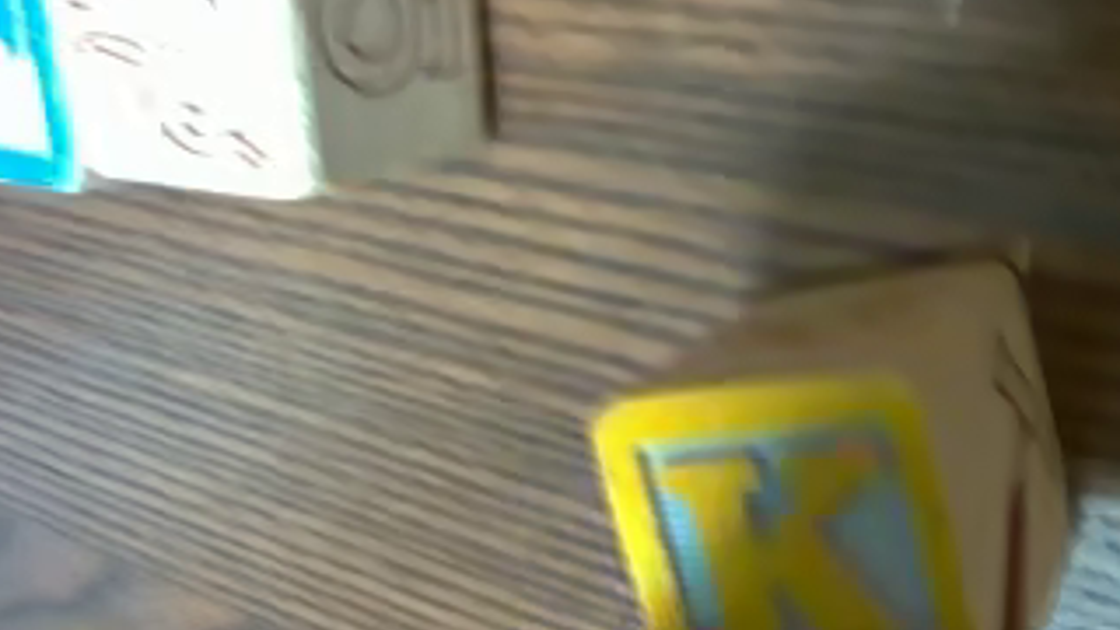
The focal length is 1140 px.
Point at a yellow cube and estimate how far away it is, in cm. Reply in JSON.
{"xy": [831, 463], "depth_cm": 8.5}
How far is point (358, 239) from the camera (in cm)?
14.0
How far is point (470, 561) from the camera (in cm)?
15.0
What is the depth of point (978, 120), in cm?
10.1
